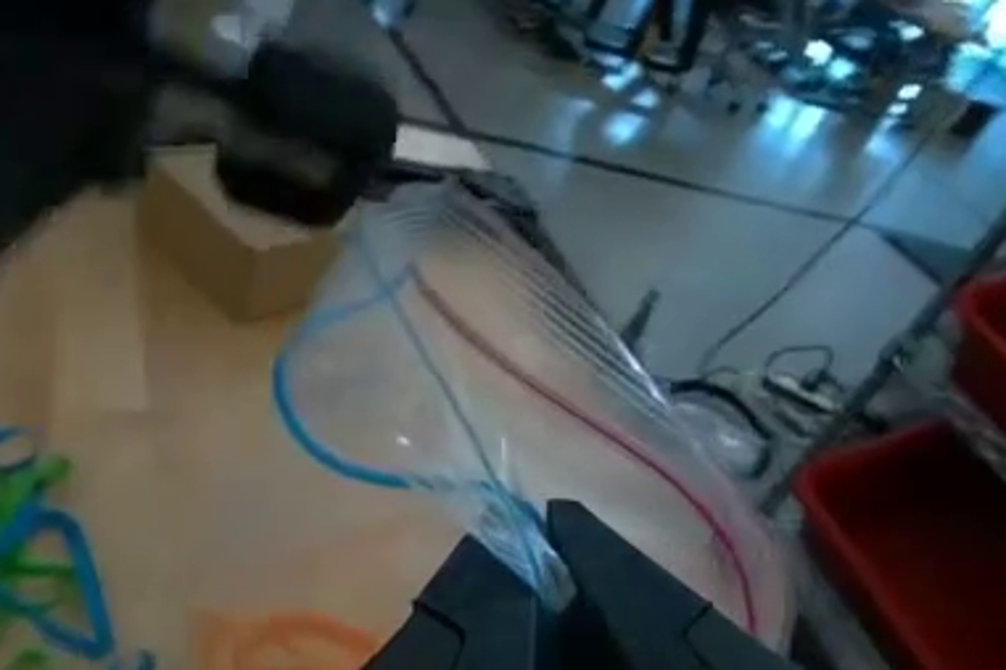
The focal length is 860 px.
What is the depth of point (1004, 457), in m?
1.048
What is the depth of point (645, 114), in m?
3.894
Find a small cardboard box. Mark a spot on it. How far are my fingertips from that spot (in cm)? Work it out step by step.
Where the fingertips would meet: at (529, 534), depth ≈ 10.9 cm
Small cardboard box: at (254, 262), depth ≈ 46.9 cm
Forward = object depth - fingertip depth = 46.9 - 10.9 = 36.0 cm
Right of the fingertips ≈ -11.5 cm
Down from the fingertips ≈ -8.7 cm
Distance = √(forward² + right² + down²) = √(36.0² + (-11.5)² + (-8.7)²) = 38.8 cm
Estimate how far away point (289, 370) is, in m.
0.479
